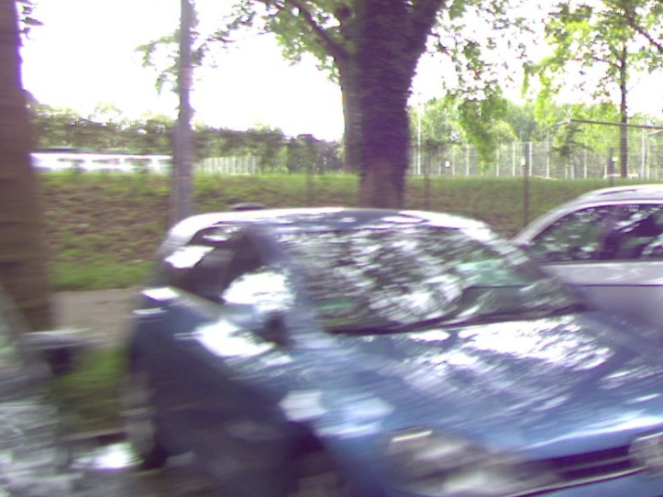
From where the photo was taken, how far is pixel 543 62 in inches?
1445

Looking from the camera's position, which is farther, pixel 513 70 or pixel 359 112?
pixel 513 70

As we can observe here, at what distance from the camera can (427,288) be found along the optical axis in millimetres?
5428

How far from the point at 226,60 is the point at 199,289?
99.1 ft

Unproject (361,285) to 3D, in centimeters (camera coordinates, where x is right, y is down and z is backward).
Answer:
(21, 24, -607)

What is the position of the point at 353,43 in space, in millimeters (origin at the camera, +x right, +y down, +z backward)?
(408, -3455, -16068)

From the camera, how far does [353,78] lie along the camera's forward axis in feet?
53.2

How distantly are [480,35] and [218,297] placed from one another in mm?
29788

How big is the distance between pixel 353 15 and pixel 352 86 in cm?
124

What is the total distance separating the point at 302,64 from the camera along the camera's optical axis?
123ft

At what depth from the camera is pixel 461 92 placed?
115ft

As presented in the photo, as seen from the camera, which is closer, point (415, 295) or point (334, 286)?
point (415, 295)

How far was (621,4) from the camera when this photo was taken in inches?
911

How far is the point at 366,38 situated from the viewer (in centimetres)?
1587

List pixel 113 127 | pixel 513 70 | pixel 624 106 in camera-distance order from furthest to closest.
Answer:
pixel 624 106
pixel 513 70
pixel 113 127

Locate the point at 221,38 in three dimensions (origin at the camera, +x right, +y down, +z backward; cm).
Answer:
(-388, -738, -3434)

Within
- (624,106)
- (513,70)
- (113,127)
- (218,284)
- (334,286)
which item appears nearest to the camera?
(218,284)

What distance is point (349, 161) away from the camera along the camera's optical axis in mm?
17198

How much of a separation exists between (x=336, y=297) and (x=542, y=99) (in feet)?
110

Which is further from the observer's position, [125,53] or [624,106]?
[624,106]

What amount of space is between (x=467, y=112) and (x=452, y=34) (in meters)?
2.90

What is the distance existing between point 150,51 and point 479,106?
11979 millimetres

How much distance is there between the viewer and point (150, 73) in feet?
111
